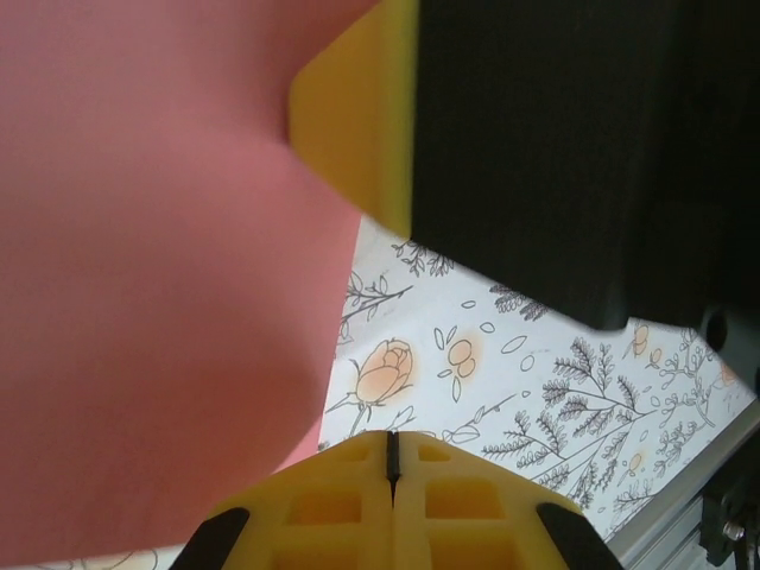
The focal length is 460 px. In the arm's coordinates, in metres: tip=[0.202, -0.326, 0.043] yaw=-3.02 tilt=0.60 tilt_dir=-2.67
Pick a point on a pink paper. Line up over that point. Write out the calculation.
Pink paper: pixel (175, 254)
Going straight down, the gripper lands at: (329, 397)
Offset right in the picture ≈ -0.032 m
Offset up in the picture ≈ 0.040 m
Picture right, in the arm's axes = (cos(yaw), sin(yaw)) = (cos(-3.02), sin(-3.02)) = (-0.993, -0.121)
Picture up, in the arm's axes = (-sin(yaw), cos(yaw)) = (0.121, -0.993)
Move = offset right × picture right + offset up × picture up = -0.032 × (-0.993, -0.121) + 0.040 × (0.121, -0.993) = (0.037, -0.036) m
Target = tip + move = (0.202, -0.326) + (0.037, -0.036) = (0.239, -0.362) m
Length of the move = √(0.037² + (-0.036)²) = 0.052 m
Already lined up (within 0.02 m)? 0.052 ≥ 0.02, so no
